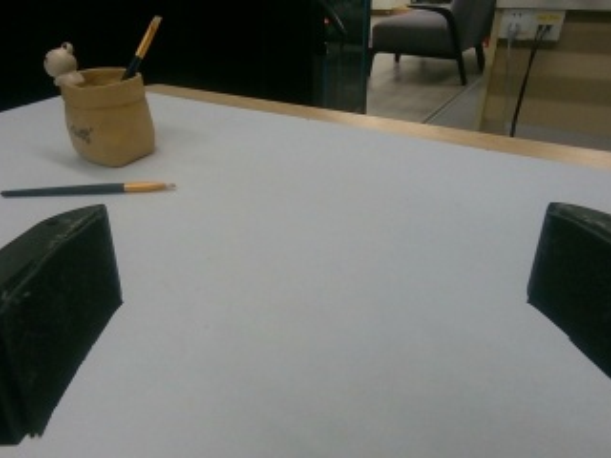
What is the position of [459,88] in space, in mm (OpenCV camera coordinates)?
(1148, -1050, 3129)

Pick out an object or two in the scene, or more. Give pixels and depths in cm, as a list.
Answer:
- chair (438, 33): 304.4 cm
- tan sack-shaped holder (109, 117): 36.7 cm

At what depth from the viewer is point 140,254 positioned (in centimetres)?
27.4

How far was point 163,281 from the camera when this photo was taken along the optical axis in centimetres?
24.9

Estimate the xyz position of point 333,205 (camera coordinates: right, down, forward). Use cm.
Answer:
(2.1, -1.8, 32.1)

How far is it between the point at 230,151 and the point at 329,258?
0.202m

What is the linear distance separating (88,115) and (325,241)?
249 mm

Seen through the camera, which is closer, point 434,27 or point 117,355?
point 117,355

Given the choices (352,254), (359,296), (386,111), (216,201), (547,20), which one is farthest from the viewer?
(386,111)

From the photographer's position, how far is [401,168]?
1.218ft

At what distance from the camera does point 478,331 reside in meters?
0.209

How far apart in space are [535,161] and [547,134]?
1250 mm

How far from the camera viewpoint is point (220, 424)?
0.170 metres

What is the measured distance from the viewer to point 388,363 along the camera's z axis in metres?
0.195

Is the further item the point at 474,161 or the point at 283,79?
the point at 283,79

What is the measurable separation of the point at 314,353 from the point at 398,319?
4.9 cm

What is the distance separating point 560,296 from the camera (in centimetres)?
8.7

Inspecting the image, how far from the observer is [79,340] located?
0.075 metres
